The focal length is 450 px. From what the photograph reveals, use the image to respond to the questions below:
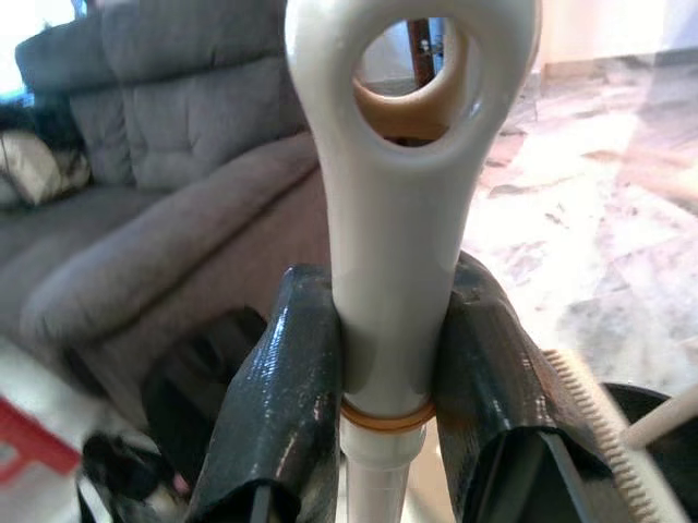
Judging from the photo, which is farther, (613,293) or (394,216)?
(613,293)

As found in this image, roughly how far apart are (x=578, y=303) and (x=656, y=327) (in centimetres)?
16.4

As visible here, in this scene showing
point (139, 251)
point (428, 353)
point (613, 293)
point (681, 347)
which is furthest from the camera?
point (613, 293)

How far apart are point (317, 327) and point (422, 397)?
0.033 m

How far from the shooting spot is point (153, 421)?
0.764 meters

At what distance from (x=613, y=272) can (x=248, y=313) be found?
2.995 feet

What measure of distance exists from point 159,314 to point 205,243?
14.6cm

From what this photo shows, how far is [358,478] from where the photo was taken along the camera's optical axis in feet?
0.355

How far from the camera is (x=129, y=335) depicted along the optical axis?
2.460ft

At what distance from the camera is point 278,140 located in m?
0.983

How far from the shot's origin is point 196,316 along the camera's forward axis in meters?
0.809

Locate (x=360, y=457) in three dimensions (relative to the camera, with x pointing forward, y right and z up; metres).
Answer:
(0.099, 0.002, -0.044)

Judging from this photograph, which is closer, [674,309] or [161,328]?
[161,328]

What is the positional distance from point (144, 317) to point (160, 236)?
0.469 feet

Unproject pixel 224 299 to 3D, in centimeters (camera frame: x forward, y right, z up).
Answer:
(84.0, -24.1, -7.5)

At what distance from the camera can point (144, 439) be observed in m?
0.869

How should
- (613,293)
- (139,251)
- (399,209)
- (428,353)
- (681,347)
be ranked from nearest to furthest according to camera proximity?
1. (399,209)
2. (428,353)
3. (139,251)
4. (681,347)
5. (613,293)

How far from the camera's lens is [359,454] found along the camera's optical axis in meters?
0.099

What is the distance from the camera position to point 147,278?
0.754 m

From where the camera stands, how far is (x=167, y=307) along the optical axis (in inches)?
30.64

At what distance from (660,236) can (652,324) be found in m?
0.347

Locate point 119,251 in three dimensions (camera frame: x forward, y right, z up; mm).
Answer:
(775, -405, 15)

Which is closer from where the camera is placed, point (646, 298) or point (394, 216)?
point (394, 216)
